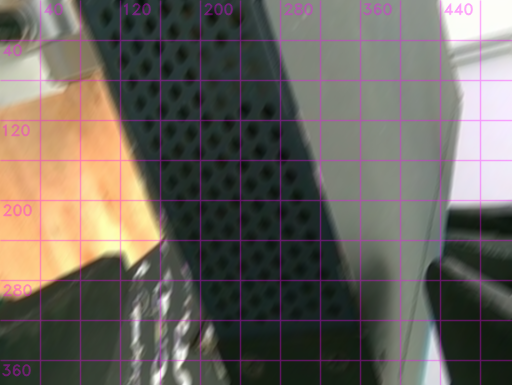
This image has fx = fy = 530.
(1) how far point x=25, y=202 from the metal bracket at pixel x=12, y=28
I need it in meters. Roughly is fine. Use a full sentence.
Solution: The distance separating point x=25, y=202 and the metal bracket at pixel x=12, y=28 is roughly 0.13 m.
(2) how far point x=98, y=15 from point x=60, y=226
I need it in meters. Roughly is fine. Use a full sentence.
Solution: A straight line from point x=98, y=15 to point x=60, y=226 would be 0.35 m long.
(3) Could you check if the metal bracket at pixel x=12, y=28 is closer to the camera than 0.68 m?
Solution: yep
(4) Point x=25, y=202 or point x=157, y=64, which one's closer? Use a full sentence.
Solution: From the camera's viewpoint, the closer of point x=157, y=64 and point x=25, y=202 is point x=157, y=64.
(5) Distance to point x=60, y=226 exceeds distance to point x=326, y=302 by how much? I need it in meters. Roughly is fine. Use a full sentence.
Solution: The depth of point x=60, y=226 exceeds that of point x=326, y=302 by 0.31 m.
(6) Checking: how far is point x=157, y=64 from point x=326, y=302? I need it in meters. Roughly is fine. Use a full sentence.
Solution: The distance from point x=157, y=64 to point x=326, y=302 is 0.07 m.
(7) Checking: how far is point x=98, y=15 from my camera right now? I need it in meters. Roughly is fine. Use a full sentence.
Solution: Looking through the camera, point x=98, y=15 is about 0.12 m away.
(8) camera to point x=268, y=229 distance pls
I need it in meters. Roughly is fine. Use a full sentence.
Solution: The estimated depth of point x=268, y=229 from the camera is 0.12 m.
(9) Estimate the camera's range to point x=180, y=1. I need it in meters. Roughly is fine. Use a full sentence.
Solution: From the look of it, point x=180, y=1 is 0.11 m from the camera.
